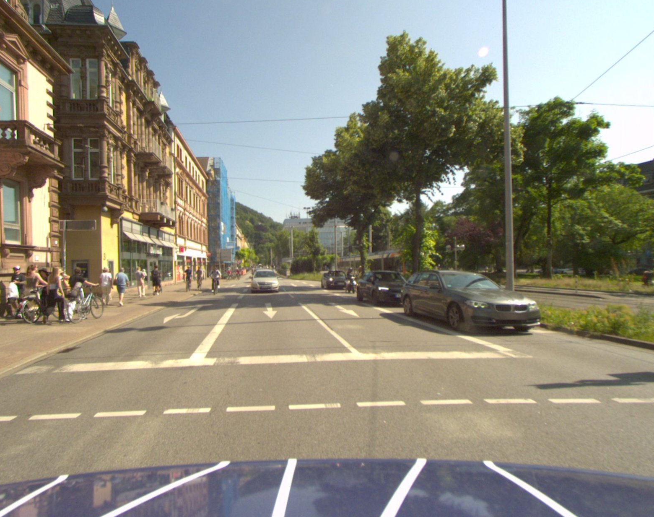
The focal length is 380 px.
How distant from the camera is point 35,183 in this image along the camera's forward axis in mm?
13138

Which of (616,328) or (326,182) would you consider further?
(326,182)

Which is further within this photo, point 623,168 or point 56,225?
point 623,168

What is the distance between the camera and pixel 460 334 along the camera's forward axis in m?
9.12

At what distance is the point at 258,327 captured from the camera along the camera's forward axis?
10323 mm

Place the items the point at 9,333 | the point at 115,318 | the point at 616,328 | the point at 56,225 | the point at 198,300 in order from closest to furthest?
the point at 616,328 < the point at 9,333 < the point at 115,318 < the point at 56,225 < the point at 198,300

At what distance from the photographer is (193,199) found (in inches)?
1829

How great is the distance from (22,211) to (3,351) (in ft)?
26.0

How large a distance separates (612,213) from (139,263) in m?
63.5

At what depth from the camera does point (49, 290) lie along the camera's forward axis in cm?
1053

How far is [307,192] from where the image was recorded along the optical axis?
28.5 m

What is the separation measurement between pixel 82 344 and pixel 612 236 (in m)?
68.4

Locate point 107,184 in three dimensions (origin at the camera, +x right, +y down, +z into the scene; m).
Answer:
(-11.55, -3.87, 19.09)

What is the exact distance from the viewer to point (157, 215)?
85.2 feet

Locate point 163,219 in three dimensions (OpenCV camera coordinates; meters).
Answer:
(-12.34, -2.93, 27.69)

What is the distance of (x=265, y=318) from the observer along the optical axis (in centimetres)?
1228

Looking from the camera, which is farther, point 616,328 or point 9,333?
point 9,333

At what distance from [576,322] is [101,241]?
2067 centimetres

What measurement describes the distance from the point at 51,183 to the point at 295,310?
11288 mm

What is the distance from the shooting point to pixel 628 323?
858cm

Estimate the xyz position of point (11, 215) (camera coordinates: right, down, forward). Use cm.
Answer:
(-1147, -156, 1290)

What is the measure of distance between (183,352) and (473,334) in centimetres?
658

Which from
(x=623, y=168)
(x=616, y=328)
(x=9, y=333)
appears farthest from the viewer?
(x=623, y=168)
